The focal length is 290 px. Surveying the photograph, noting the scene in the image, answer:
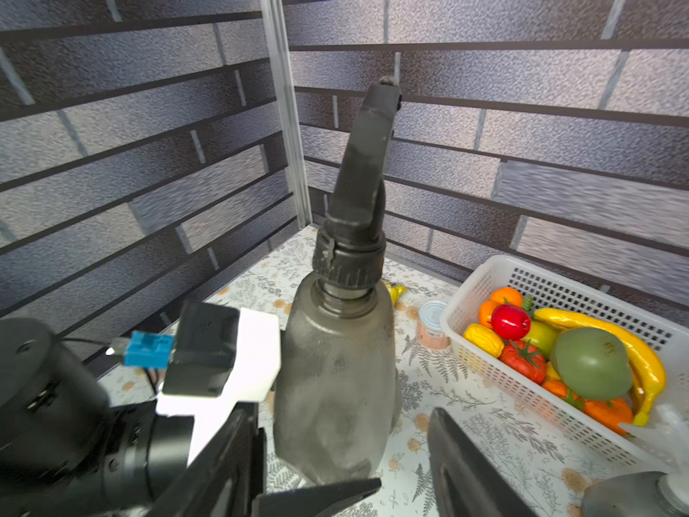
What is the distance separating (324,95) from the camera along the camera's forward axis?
2.438 feet

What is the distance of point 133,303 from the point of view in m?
0.646

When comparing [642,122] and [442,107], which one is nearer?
[642,122]

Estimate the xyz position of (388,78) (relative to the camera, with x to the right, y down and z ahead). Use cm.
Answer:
(9.4, -36.0, 62.8)

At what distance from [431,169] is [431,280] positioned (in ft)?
0.849

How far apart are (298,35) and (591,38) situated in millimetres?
579

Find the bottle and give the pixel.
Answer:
(333, 379)

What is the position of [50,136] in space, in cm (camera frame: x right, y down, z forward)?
(-48.0, -18.5, 45.7)

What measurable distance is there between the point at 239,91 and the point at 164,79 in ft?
0.566

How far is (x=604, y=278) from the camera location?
0.576 metres

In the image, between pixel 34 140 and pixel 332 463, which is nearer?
pixel 332 463

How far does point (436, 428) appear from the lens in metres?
0.093

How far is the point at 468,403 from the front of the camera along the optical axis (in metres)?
0.521

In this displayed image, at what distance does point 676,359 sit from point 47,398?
77.9cm

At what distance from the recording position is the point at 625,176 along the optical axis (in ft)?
1.600

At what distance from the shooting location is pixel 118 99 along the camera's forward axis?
1.678 ft

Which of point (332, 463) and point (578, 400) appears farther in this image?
point (578, 400)

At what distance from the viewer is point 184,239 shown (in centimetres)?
69.5
